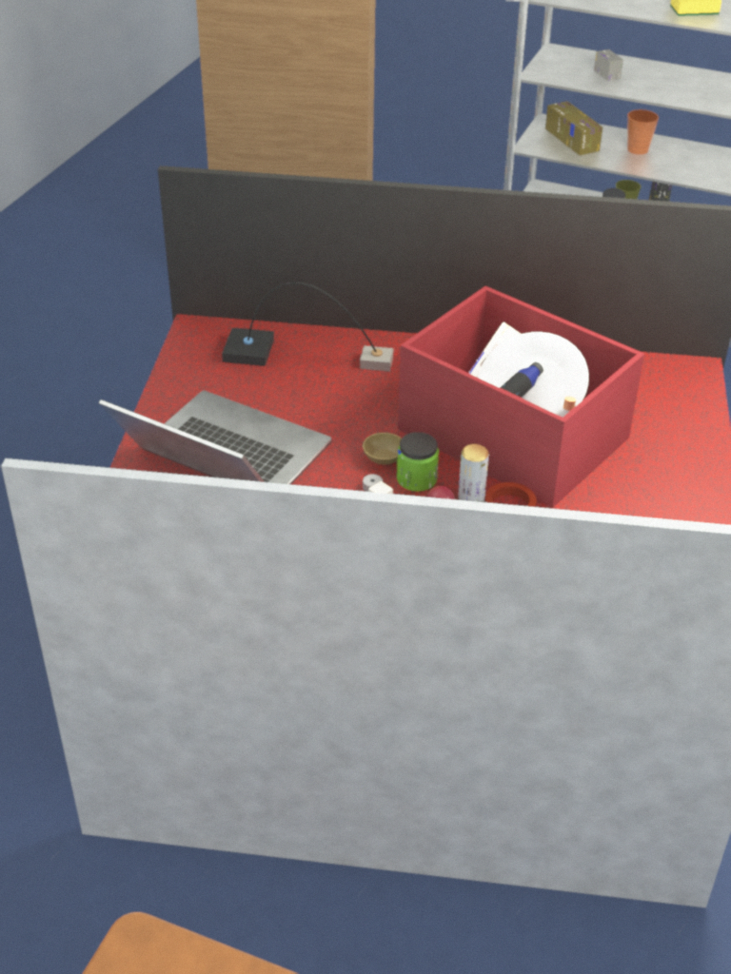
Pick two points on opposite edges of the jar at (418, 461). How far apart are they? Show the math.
True span ~ 7.9 cm
Edge pixels: (398, 460), (437, 462)
Span in pixels = sqrt((437 - 398)**2 + (462 - 460)**2) = 39 px
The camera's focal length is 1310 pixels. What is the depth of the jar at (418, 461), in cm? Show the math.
Distance = focal length * true span / span in pixels = 1310 * 7.9 / 39 = 265.4 cm
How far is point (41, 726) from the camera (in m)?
3.049
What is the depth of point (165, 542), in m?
2.224
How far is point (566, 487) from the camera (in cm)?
267.3
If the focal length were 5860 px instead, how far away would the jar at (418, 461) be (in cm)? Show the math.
Distance = focal length * true span / span in pixels = 5860 * 7.9 / 39 = 1187.0 cm
